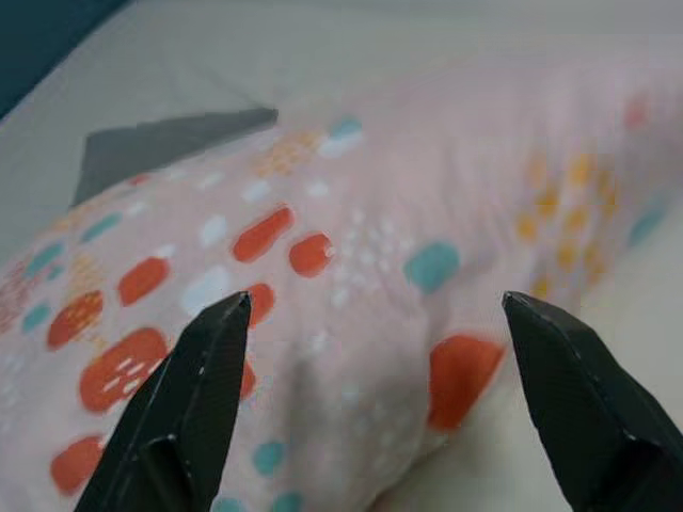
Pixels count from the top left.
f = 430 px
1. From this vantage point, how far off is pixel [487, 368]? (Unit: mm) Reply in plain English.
From the lens, pixel [487, 368] is about 232 mm away.
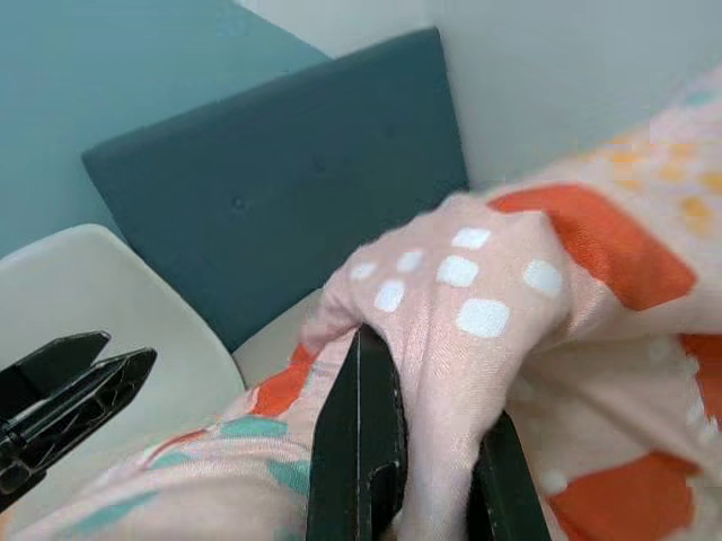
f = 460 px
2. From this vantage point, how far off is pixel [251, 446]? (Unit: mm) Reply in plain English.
From the lens, pixel [251, 446] is about 99 mm away.
